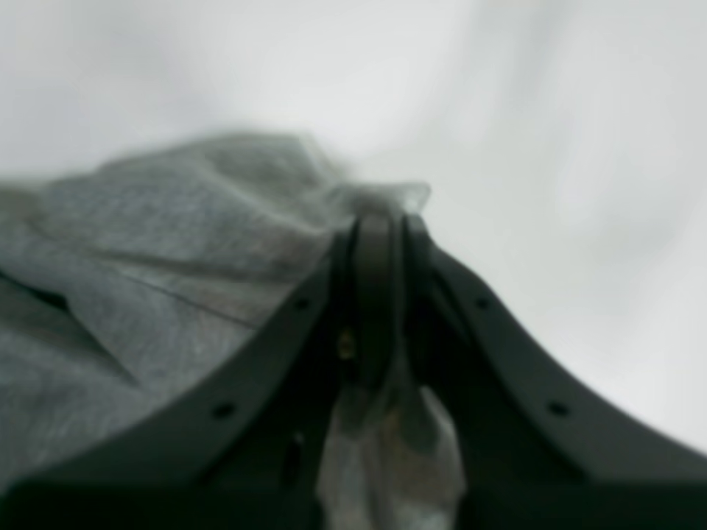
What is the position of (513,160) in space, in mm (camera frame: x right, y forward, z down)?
(83, 200, -54)

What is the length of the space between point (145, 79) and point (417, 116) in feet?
0.442

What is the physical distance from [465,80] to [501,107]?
2.3 centimetres

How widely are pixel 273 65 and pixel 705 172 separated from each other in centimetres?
22.6

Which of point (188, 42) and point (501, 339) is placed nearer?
point (501, 339)

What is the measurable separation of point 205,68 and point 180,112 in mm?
26

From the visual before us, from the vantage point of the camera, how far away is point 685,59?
0.190 m

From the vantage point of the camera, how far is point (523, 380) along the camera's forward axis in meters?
0.060

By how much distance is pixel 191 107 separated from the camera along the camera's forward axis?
8.15 inches

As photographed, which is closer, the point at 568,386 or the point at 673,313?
the point at 568,386

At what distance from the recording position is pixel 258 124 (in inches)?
8.05

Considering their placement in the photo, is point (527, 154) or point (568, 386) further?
point (527, 154)

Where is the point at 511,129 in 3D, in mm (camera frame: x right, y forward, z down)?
(81, 200, -69)

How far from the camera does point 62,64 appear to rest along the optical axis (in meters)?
0.209

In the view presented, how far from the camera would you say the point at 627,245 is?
0.631 feet

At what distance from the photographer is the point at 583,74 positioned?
0.196m

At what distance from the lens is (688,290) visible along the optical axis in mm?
188
